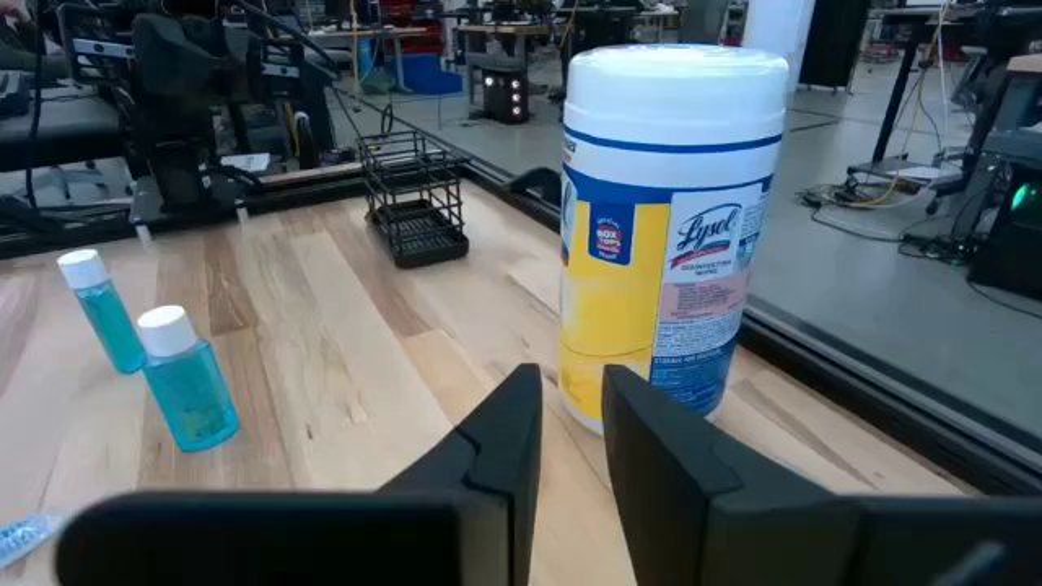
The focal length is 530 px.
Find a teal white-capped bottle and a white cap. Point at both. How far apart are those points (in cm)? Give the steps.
Teal white-capped bottle: pixel (183, 368), depth ≈ 29.3 cm
White cap: pixel (168, 332), depth ≈ 28.3 cm
Gap across the image ≈ 2.1 cm
Depth gap = 29.3 − 28.3 = 1.0 cm
Distance = √(gap across the image² + depth gap²) = √(2.1² + 1.0²) = 2.3 cm
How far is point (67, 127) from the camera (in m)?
0.867
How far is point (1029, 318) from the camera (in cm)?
204.6
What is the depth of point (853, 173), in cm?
340.5
